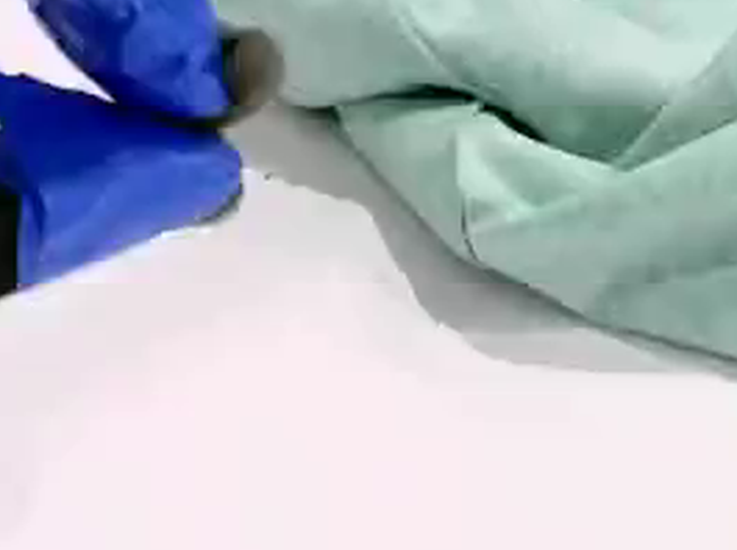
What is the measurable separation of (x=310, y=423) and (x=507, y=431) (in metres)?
0.029

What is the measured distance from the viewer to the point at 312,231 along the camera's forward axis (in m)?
0.218

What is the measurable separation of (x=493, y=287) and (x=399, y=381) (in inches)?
1.09

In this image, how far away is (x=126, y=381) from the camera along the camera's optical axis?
19.1 centimetres

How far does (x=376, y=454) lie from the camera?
16.9cm

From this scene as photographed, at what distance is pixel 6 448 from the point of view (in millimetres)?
181

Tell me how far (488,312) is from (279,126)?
8.3 cm

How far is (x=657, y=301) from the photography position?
184mm

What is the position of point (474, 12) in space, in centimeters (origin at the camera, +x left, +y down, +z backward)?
(-2.0, -5.4, -21.9)

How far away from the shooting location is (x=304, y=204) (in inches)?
8.91

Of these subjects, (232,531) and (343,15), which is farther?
(343,15)

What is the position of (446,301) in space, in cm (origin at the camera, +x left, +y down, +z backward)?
(-1.3, 0.5, -19.6)

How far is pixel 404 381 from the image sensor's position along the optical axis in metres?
0.181

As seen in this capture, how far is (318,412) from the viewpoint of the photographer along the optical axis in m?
0.178

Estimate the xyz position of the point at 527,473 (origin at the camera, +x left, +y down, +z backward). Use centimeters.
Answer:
(-2.1, 2.9, -16.3)

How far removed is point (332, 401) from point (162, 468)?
2.6cm

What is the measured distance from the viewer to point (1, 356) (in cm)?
20.0

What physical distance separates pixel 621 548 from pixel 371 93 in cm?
11.2

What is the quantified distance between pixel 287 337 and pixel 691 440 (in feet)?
0.212
